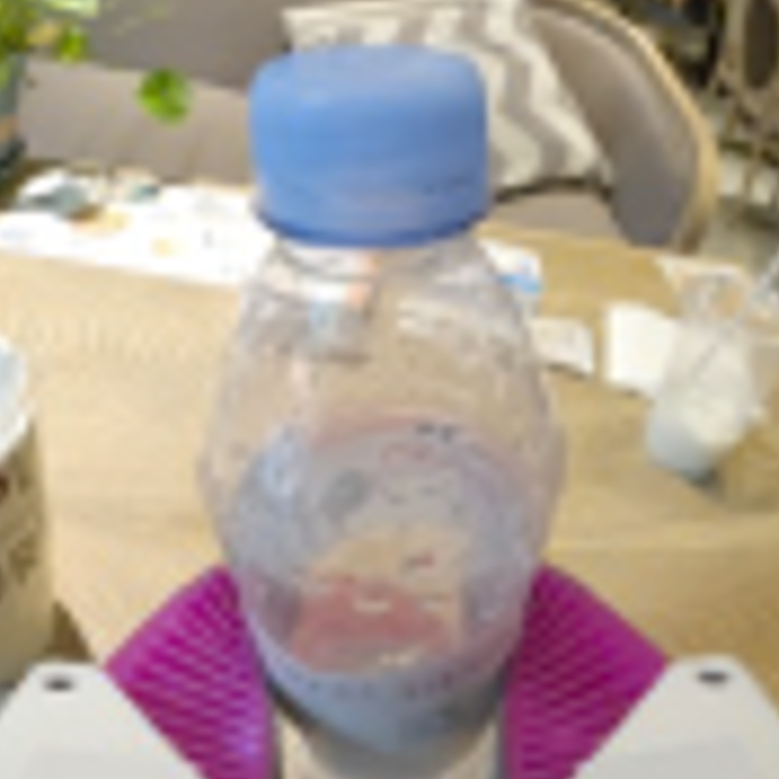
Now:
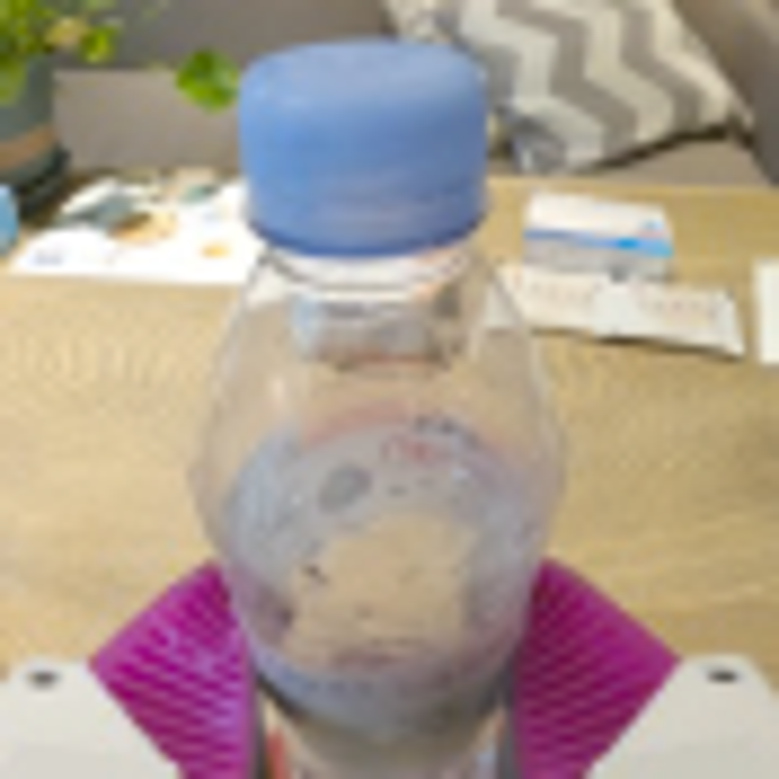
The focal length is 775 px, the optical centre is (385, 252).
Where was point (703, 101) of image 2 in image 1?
[569, 154]
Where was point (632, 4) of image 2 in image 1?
[516, 57]
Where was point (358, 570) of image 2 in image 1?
moved
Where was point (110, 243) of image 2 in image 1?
[69, 229]
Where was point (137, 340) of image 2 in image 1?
[107, 317]
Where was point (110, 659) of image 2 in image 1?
on the gripper
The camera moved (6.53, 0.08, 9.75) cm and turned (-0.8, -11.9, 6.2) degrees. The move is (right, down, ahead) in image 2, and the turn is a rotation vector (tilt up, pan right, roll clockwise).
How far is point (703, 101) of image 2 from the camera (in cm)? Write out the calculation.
In image 1: (569, 154)
Lens distortion: too large to triangulate
Depth: about 115.0 cm
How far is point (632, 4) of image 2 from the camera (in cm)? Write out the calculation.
In image 1: (516, 57)
Lens distortion: too large to triangulate
Depth: about 118.1 cm
